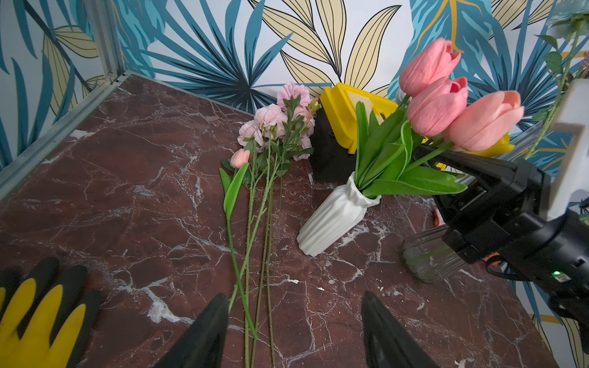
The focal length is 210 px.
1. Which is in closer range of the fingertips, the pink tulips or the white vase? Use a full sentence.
Out of the pink tulips and the white vase, the TCP is closer to the pink tulips.
